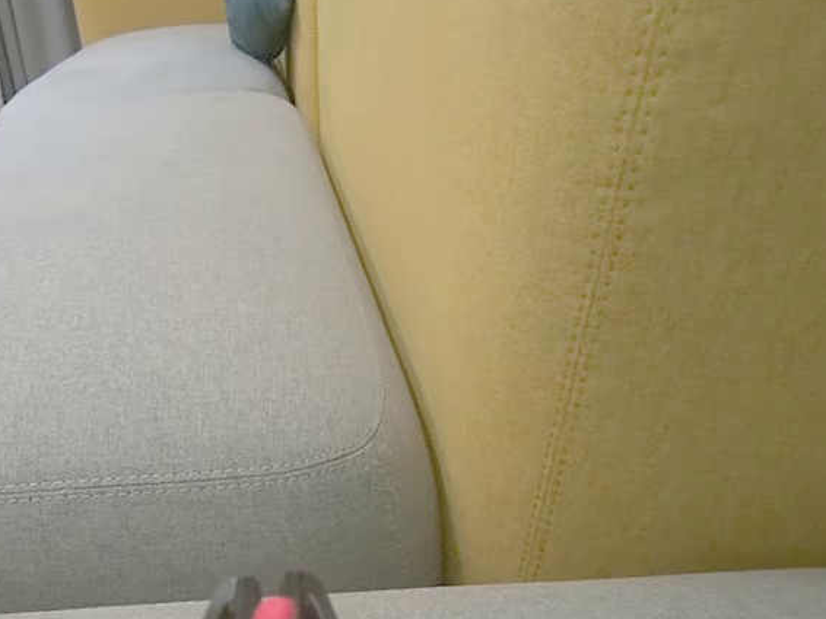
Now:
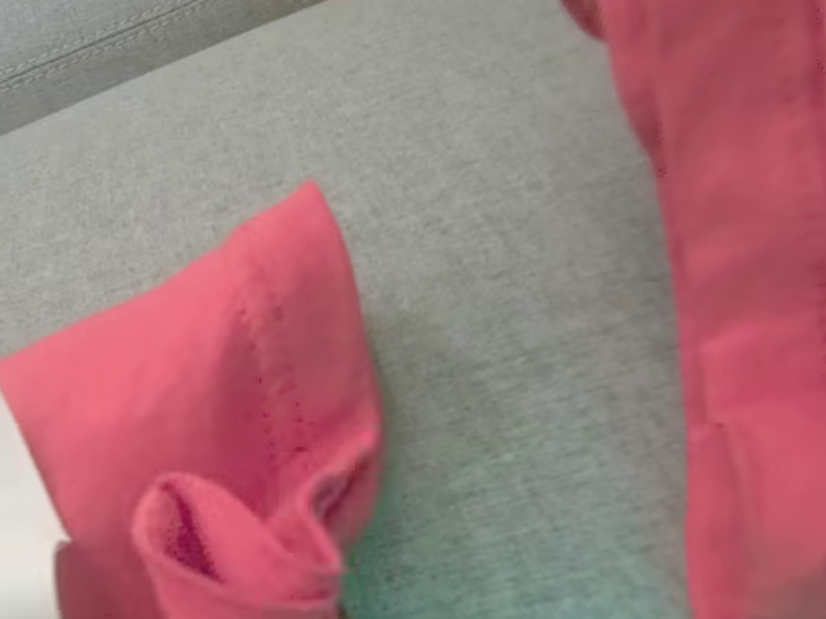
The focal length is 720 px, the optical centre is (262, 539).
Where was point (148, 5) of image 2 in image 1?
[245, 462]
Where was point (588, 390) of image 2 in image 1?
out of view
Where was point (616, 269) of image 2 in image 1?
out of view
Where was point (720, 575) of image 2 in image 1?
out of view
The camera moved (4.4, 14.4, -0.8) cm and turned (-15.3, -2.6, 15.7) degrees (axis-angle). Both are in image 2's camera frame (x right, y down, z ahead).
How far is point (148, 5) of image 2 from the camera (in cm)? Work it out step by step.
Match in image 1: (245, 462)
Lens distortion: too large to triangulate
Estimated depth ≈ 37.9 cm
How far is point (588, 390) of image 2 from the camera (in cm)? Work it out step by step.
Match in image 1: out of view, so can't triangulate
Estimated depth ≈ 11.1 cm
